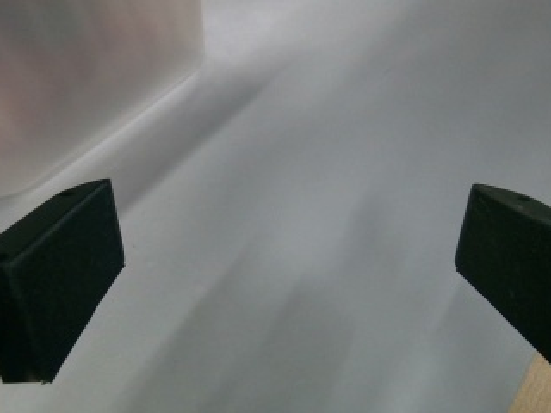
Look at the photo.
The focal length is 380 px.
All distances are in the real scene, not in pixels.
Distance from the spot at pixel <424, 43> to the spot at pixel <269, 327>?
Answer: 0.169 m
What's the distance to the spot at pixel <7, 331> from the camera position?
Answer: 0.061 m
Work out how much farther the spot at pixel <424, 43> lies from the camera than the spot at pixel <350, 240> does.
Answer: 0.056 m
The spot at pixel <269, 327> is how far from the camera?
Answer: 0.129 m
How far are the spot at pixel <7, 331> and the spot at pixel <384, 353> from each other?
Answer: 0.106 m
